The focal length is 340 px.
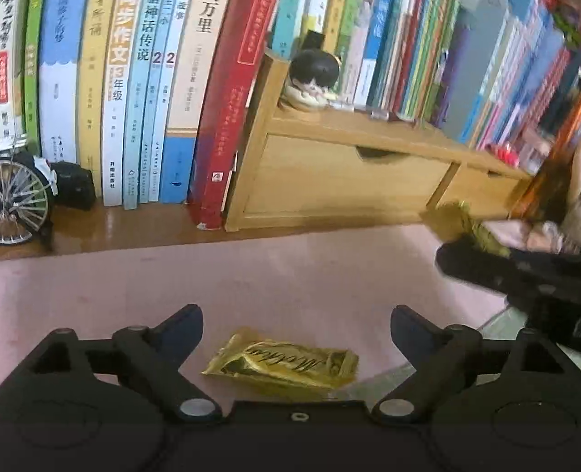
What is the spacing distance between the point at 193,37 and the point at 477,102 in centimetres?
29.9

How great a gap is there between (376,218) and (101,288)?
0.815 ft

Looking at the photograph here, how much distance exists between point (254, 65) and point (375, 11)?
0.150m

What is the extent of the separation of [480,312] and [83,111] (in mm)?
347

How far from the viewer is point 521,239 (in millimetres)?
419

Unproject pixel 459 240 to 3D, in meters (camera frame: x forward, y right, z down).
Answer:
(0.159, 0.085, 0.003)

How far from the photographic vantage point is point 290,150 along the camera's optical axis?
23.6 centimetres

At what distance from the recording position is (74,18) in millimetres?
144

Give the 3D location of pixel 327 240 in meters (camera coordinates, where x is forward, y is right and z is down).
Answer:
(0.276, 0.030, 0.004)

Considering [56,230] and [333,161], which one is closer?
[56,230]

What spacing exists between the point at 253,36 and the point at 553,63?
0.476m

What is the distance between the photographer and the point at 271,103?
0.201 metres

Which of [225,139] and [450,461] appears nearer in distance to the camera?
[450,461]

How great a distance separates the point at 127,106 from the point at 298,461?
0.709 feet

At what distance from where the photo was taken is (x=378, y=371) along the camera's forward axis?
192 millimetres

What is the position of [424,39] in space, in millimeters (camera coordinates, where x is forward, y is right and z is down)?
(292, 137, -200)

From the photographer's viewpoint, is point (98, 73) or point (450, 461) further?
point (98, 73)

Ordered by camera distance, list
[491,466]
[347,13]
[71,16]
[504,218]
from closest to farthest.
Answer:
[491,466] < [71,16] < [347,13] < [504,218]

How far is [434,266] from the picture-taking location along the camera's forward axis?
0.297 meters

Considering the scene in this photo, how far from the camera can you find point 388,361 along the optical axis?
20.0 centimetres

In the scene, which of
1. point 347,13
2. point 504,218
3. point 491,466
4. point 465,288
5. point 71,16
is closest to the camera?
point 491,466

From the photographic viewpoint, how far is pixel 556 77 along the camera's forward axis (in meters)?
0.376

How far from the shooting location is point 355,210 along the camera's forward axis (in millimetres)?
310
